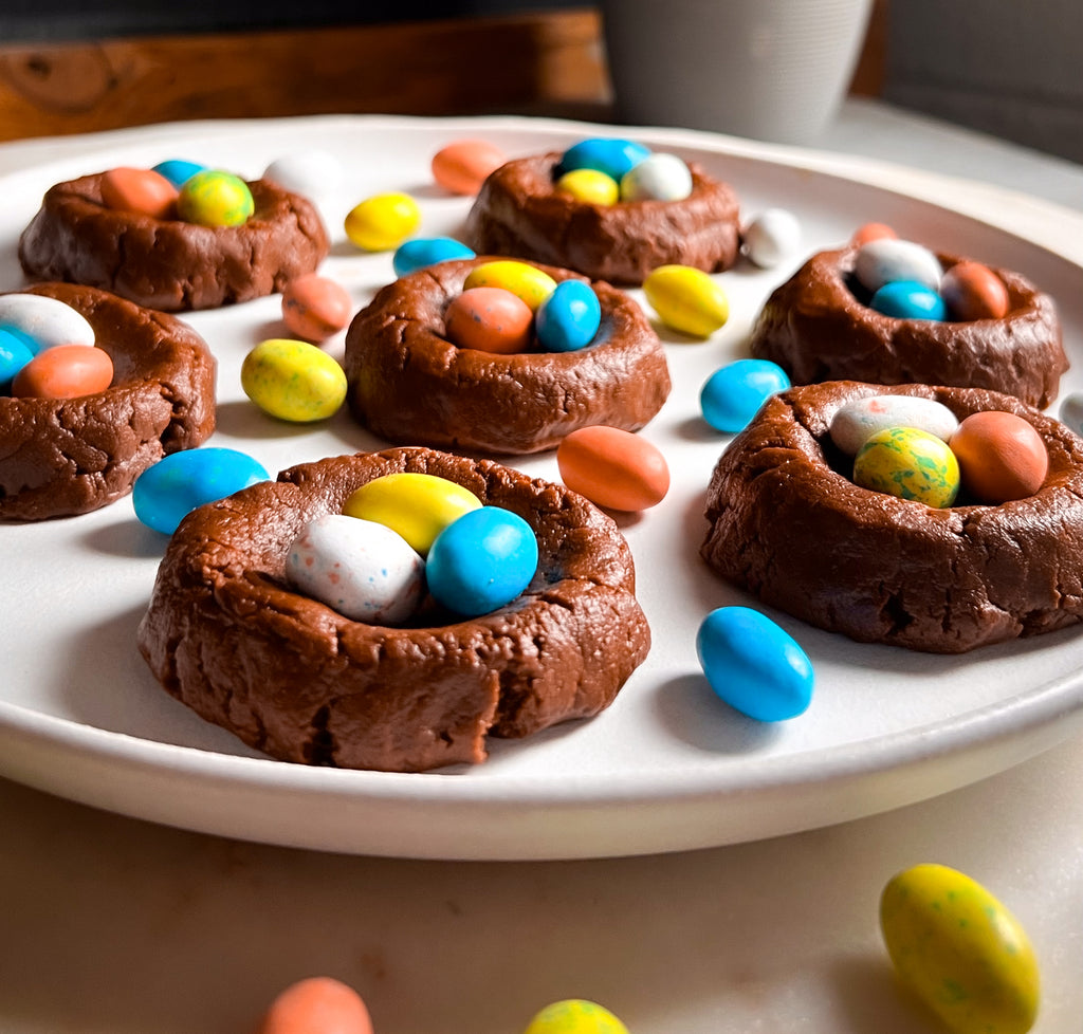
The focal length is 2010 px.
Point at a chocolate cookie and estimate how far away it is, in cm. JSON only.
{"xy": [390, 669], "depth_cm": 26.1}
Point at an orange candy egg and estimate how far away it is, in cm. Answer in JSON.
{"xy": [613, 467], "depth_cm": 32.3}
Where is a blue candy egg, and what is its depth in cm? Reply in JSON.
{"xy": [190, 484], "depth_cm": 30.9}
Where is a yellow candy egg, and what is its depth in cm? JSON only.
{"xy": [411, 505], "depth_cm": 28.0}
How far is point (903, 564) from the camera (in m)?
0.293
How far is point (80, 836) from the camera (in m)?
0.261
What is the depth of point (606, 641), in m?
0.277
